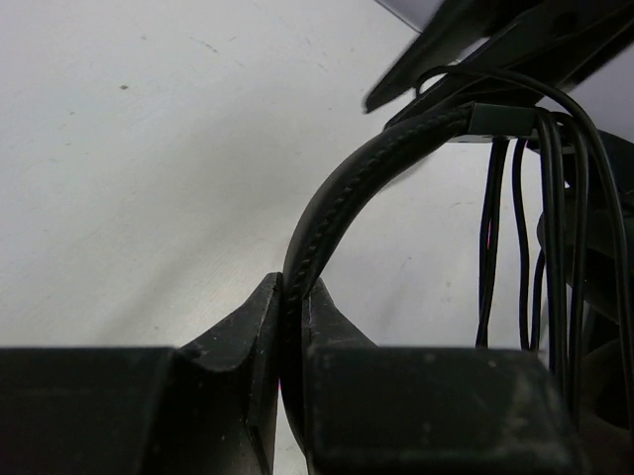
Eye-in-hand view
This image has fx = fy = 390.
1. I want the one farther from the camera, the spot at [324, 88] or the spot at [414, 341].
spot at [324, 88]
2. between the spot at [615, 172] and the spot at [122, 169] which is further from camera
spot at [122, 169]
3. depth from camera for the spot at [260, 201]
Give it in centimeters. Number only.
37.1
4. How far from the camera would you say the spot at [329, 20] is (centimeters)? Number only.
51.8
